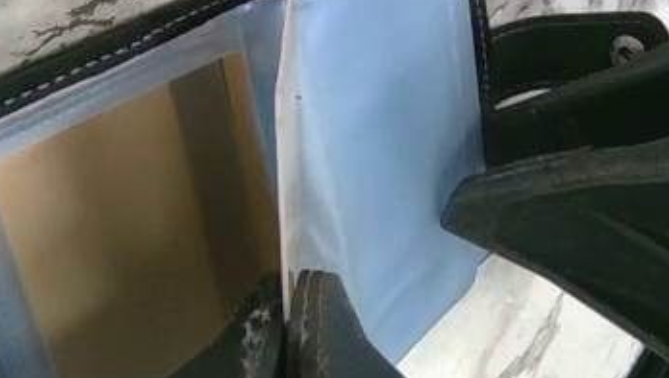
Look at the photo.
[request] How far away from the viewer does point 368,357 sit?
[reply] 100 mm
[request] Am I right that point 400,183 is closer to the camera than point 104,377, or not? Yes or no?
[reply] no
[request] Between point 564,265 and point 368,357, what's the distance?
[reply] 109 mm
